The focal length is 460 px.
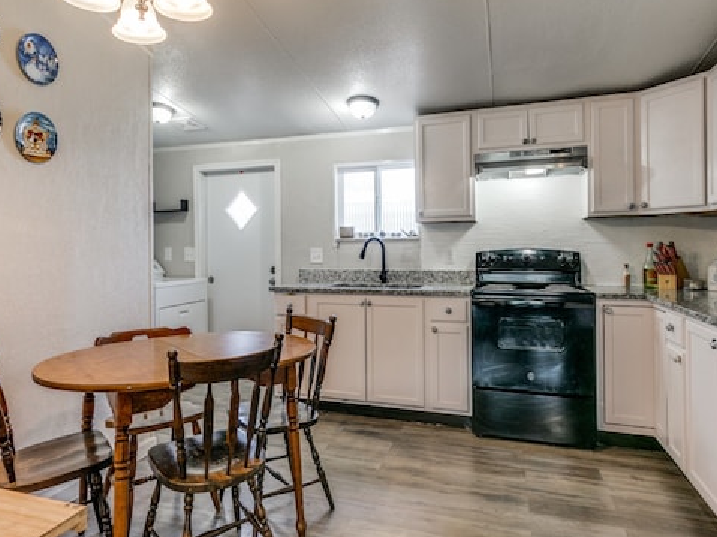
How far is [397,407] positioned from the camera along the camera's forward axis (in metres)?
3.33

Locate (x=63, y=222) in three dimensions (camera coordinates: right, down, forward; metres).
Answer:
(-1.38, -0.22, 2.08)

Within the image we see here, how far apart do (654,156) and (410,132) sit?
174cm

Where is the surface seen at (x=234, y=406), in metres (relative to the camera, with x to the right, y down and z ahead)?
(-0.42, 0.46, 1.57)

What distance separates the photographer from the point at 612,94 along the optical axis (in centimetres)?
310

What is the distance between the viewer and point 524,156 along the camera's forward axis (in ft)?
10.4

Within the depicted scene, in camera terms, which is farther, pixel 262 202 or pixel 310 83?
pixel 262 202

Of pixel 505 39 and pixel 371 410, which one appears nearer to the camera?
pixel 505 39

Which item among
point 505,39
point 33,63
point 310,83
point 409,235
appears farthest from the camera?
point 409,235

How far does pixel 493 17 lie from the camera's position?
2207 millimetres

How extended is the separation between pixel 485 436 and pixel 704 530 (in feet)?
3.84

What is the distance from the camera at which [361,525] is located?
2.07 meters

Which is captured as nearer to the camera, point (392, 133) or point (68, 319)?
point (68, 319)

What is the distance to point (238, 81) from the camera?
9.68 ft

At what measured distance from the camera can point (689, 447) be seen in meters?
2.28

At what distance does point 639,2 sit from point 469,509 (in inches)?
95.6

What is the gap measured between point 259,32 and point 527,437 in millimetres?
2846

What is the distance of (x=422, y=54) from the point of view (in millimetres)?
2586

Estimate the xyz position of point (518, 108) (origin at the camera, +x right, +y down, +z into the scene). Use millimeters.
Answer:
(1139, -1153, 3280)

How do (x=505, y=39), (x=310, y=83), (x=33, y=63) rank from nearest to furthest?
(x=33, y=63)
(x=505, y=39)
(x=310, y=83)

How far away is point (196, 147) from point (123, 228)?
7.42ft

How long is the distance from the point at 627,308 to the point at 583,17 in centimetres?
166

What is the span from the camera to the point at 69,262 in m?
2.11
